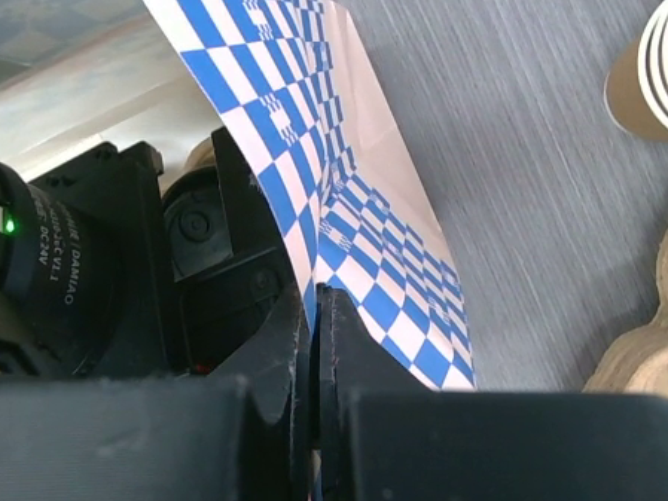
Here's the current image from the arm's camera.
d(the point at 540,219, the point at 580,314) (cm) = 6.9
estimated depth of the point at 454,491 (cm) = 3.3
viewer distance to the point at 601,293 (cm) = 38.9
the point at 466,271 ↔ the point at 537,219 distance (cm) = 5.9
